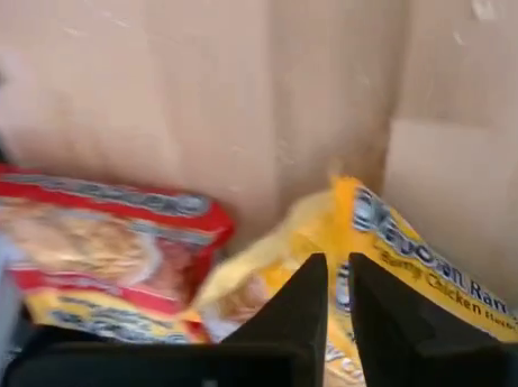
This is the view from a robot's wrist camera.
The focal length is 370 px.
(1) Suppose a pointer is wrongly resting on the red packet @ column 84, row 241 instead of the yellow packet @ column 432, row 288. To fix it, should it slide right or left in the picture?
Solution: right
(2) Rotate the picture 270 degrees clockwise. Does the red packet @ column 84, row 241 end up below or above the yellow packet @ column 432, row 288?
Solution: below
